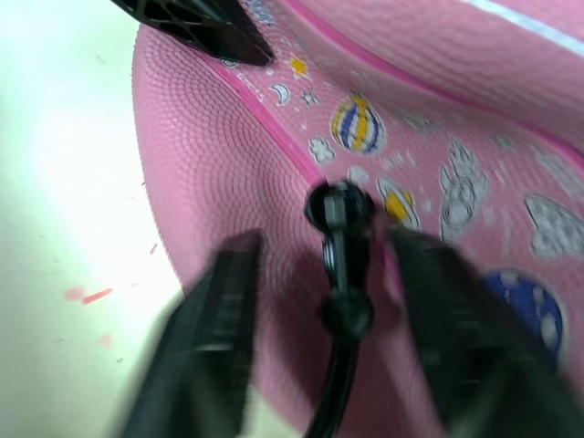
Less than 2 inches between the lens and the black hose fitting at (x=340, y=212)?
no

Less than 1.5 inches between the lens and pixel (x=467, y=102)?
no

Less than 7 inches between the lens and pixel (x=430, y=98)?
yes

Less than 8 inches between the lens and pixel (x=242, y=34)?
yes

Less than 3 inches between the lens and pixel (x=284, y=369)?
no

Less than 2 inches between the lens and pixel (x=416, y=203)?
no

